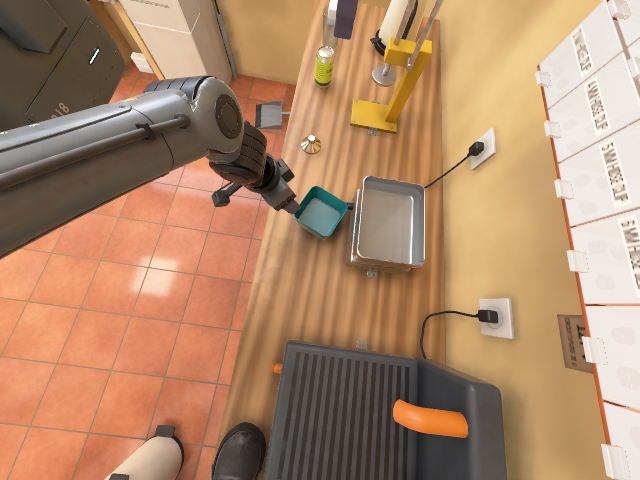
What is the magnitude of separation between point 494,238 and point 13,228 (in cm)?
74.6

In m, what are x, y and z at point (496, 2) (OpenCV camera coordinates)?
(0.545, -0.733, 0.700)

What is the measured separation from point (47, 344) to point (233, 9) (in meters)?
2.385

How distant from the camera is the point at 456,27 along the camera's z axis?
92.1 centimetres

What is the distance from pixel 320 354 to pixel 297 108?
0.850 m

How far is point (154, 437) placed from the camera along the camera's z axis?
1211 mm

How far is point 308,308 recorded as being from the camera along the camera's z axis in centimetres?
66.9

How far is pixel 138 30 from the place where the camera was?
1.357 m

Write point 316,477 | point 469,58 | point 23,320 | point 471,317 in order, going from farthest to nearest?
point 23,320 → point 469,58 → point 471,317 → point 316,477

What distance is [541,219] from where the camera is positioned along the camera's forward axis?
0.456m

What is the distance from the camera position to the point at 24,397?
1229mm

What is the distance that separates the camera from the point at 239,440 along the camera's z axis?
522mm

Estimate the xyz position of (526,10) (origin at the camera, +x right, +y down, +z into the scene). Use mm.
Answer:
(527, -586, 579)

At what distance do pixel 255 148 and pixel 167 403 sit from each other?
1.628 meters

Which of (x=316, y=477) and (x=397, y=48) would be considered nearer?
(x=316, y=477)

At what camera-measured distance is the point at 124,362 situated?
4.316 feet

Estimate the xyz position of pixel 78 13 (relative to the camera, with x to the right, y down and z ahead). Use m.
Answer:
(-0.408, -0.383, 0.384)

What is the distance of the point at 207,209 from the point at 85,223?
775 mm

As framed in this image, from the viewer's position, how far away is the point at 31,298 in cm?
136.1

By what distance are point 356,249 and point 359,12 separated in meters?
1.179

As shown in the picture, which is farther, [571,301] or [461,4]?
[461,4]

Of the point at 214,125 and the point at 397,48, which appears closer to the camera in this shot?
the point at 214,125

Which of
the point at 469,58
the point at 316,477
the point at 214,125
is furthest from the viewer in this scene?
the point at 469,58
